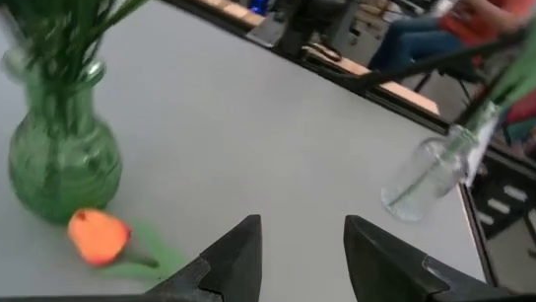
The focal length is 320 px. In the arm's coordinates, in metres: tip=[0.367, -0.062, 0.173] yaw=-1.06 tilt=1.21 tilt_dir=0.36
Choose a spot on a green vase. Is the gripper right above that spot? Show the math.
Green vase: pixel (64, 154)
Going straight down, the gripper lands: below the image
Offset right in the image ≈ -0.121 m
Offset up in the image ≈ 0.095 m
Image right, in the arm's axes = (cos(yaw), sin(yaw)) = (cos(-1.06), sin(-1.06)) = (0.489, -0.872)
Image up, in the arm's axes = (-sin(yaw), cos(yaw)) = (0.872, 0.489)
Move = offset right * image right + offset up * image up = -0.121 * (0.489, -0.872) + 0.095 * (0.872, 0.489) = (0.024, 0.152) m
Goal = tip + move = (0.367, -0.062) + (0.024, 0.152) = (0.391, 0.090) m
Distance to move = sqrt(0.024^2 + 0.152^2) = 0.154 m
Lined up (within 0.02 m)? 0.154 >= 0.02, so no
